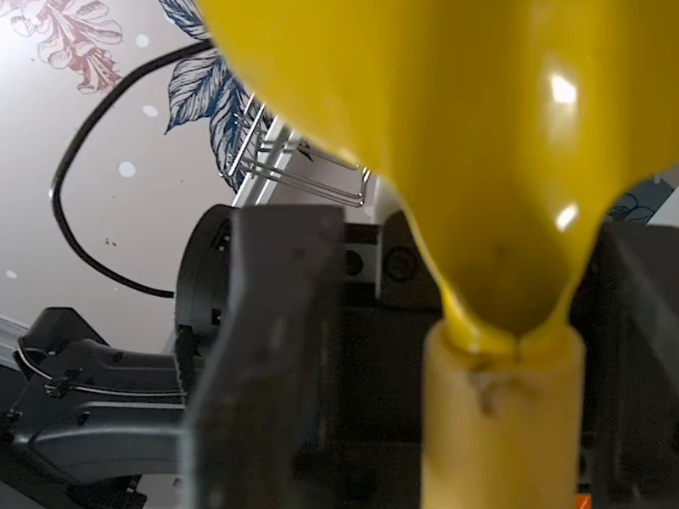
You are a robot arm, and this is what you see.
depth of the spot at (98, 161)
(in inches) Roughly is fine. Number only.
27
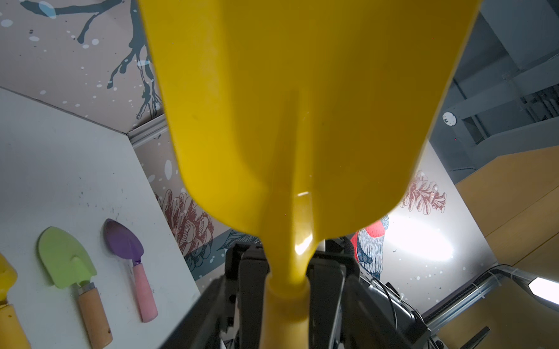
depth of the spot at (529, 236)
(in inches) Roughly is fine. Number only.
35
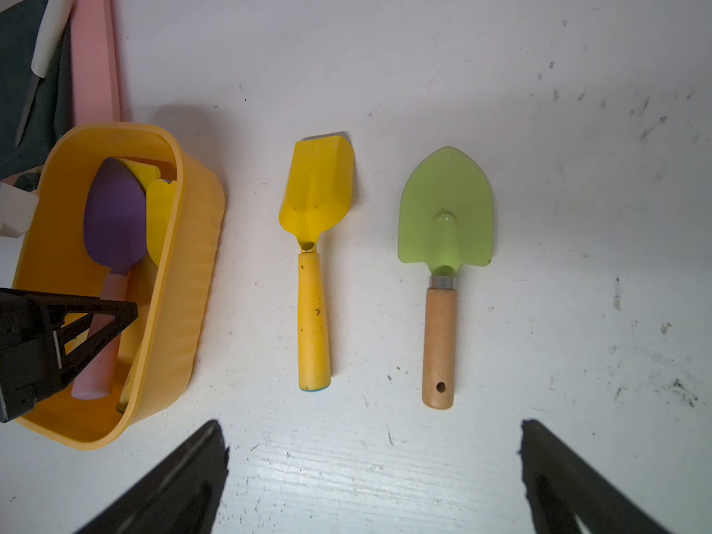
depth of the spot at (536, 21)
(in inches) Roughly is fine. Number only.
10
